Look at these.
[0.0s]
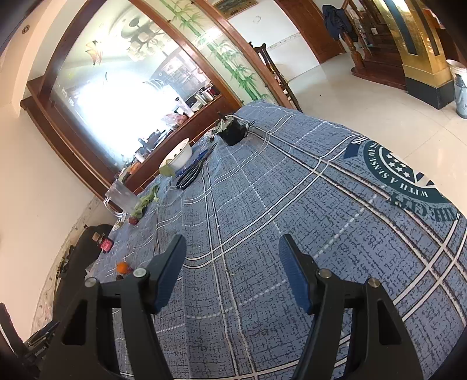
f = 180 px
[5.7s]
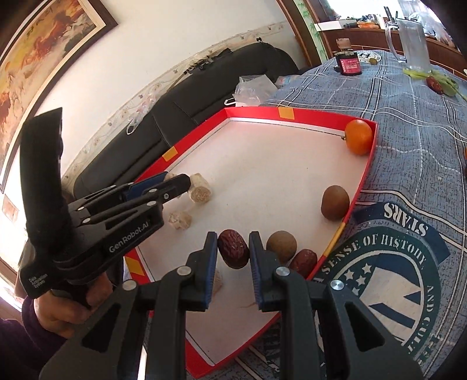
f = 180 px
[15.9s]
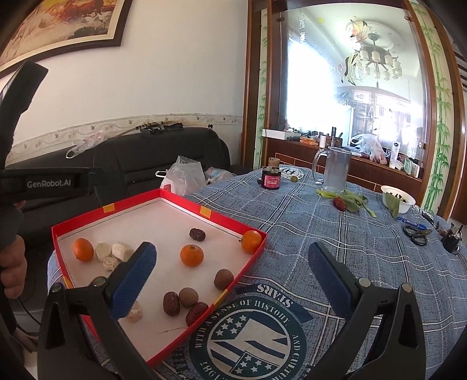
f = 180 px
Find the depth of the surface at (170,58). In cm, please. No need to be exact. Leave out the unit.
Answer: 107
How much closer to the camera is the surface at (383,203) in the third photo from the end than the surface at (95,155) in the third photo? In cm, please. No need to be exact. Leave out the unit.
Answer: 70
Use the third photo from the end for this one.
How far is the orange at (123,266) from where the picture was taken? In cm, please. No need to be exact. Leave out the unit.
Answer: 34
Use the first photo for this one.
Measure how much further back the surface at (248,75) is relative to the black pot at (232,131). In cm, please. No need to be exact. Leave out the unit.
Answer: 53
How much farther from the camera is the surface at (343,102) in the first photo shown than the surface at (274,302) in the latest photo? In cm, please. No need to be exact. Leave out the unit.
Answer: 144
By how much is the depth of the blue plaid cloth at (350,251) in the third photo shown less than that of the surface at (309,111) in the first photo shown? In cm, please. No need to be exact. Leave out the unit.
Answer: 169
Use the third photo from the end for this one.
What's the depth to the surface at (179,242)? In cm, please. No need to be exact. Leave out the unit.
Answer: 10
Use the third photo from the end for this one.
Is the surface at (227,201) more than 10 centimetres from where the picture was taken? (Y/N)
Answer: Y
